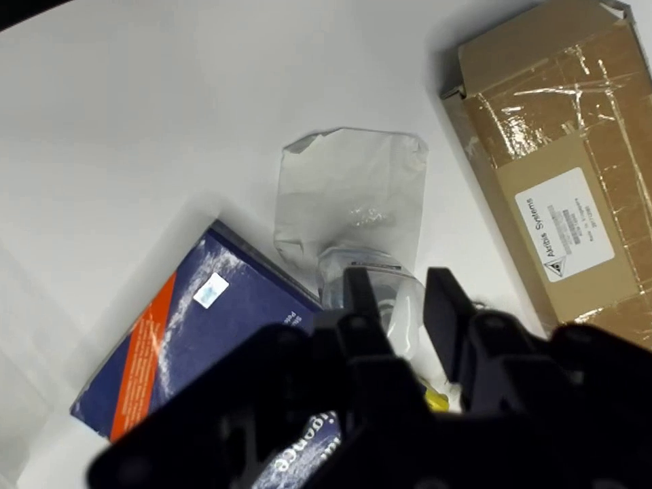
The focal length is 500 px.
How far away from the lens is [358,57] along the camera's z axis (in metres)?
0.395

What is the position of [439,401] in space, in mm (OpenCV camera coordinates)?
(87, 122, 388)

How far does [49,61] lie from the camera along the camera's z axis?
0.372 metres

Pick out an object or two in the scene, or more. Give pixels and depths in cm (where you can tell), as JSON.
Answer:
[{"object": "cardboard box", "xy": [587, 189], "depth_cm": 38.5}, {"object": "bottle", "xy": [336, 267]}]

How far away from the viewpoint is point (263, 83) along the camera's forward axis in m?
0.390

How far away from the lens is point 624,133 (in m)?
0.376

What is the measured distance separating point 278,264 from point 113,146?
159 millimetres

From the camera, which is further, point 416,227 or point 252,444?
point 416,227

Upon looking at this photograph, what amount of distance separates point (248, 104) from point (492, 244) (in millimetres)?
235

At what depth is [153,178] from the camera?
0.390 m

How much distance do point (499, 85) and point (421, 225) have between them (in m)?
0.123

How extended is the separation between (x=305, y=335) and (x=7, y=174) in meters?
0.363

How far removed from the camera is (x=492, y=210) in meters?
0.426

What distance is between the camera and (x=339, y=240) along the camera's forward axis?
1.366ft

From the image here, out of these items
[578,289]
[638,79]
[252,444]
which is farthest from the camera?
[578,289]

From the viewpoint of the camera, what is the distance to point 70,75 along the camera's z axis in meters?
0.375

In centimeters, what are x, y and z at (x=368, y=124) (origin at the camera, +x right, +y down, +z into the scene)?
(3.4, -9.7, 40.5)

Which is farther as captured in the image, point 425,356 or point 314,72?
point 425,356
